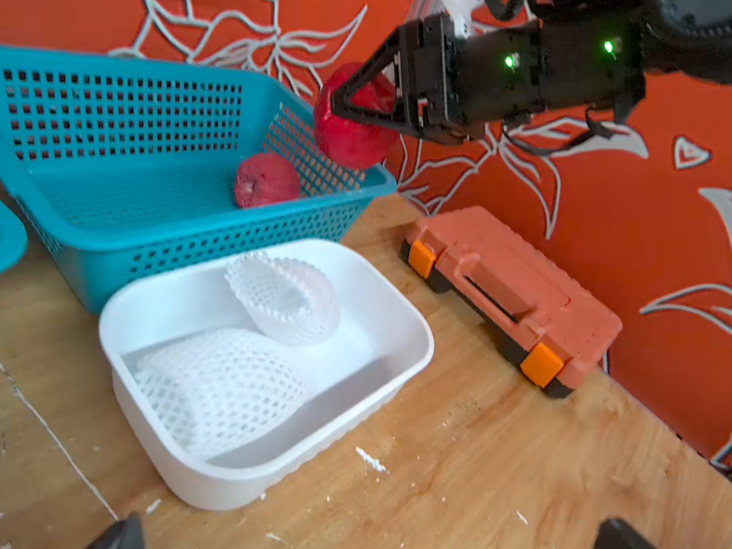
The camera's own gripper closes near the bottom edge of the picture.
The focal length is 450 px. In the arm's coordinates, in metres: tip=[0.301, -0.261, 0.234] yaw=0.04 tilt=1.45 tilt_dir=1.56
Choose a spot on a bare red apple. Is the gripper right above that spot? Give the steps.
Bare red apple: at (349, 130)
Spot straight below the gripper: below the image
Offset right in the image: about -0.011 m
Offset up in the image: about 0.301 m
Image right, in the arm's axes = (cos(yaw), sin(yaw)) = (cos(0.04), sin(0.04)) = (0.999, 0.040)
Image up, in the arm's axes = (-sin(yaw), cos(yaw)) = (-0.040, 0.999)
Move = offset right * image right + offset up * image up = -0.011 * (0.999, 0.040) + 0.301 * (-0.040, 0.999) = (-0.023, 0.300) m
New position = tip + move = (0.301, -0.261) + (-0.023, 0.300) = (0.278, 0.039) m
Length of the move = sqrt((-0.023)^2 + 0.300^2) = 0.301 m
Lined up (within 0.02 m)? 0.301 >= 0.02, so no
